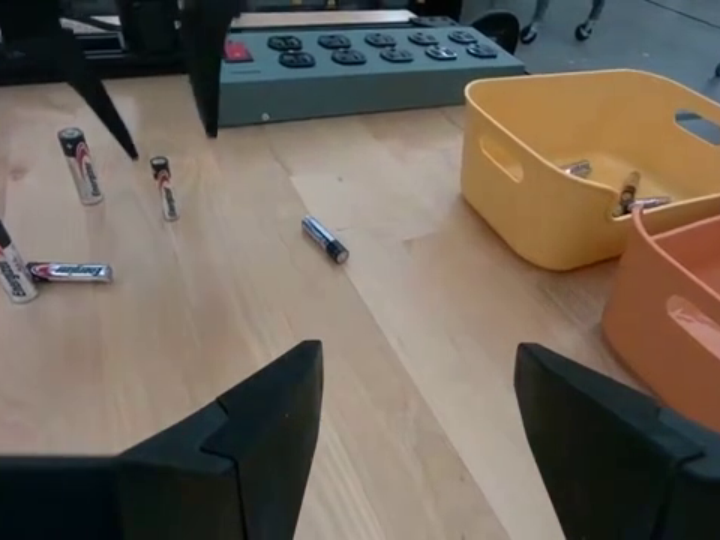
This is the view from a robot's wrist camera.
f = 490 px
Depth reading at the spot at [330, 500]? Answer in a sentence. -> The distance between the lens and the spot at [330, 500] is 0.20 meters.
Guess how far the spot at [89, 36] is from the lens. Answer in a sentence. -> From the lens, the spot at [89, 36] is about 0.48 meters away.
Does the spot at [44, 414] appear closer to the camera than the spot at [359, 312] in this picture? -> Yes.
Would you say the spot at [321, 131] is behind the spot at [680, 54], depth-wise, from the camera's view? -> No.
